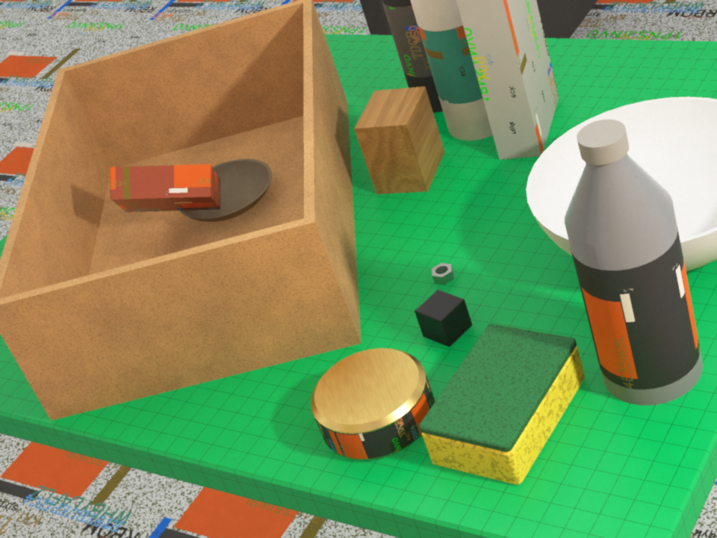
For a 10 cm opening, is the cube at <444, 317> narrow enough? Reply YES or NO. YES
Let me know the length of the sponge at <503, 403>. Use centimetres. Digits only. 11.4
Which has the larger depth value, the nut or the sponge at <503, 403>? nut
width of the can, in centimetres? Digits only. 8.2
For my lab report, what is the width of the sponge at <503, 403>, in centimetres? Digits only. 7.7
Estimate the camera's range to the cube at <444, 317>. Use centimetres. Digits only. 100.4
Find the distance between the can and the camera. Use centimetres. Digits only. 94.0
